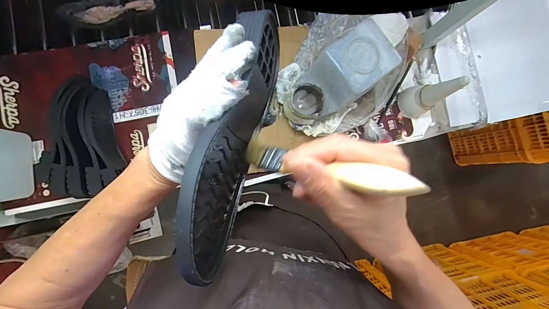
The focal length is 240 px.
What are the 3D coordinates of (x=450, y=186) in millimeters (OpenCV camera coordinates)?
(1026, 187, 1410)

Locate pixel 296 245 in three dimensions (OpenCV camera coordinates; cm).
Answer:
(3.0, 12.4, 32.8)

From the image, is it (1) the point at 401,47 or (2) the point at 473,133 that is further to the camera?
(2) the point at 473,133

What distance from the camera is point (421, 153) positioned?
1462 millimetres

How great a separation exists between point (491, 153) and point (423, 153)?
0.31 metres

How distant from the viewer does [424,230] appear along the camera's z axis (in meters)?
1.48

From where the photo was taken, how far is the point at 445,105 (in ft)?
1.92

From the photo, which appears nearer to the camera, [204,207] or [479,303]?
[204,207]

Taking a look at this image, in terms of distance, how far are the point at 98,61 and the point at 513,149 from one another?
5.148ft

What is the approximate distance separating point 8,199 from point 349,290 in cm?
62.5

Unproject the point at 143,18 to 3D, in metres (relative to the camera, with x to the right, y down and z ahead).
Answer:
(-0.314, -0.325, 0.578)

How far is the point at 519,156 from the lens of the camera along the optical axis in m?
1.07

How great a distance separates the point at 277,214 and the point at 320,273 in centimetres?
18.5

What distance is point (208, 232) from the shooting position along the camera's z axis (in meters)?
0.17

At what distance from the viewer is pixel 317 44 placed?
21.03 inches

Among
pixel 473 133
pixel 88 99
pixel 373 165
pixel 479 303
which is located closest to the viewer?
pixel 373 165

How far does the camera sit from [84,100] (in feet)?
1.45

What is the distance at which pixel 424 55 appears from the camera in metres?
0.58

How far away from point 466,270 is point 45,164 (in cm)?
147.5

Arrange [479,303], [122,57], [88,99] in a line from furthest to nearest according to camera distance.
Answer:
[479,303] > [122,57] > [88,99]

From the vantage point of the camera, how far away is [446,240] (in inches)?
55.00

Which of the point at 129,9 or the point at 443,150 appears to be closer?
the point at 129,9

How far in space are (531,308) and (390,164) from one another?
3.496ft
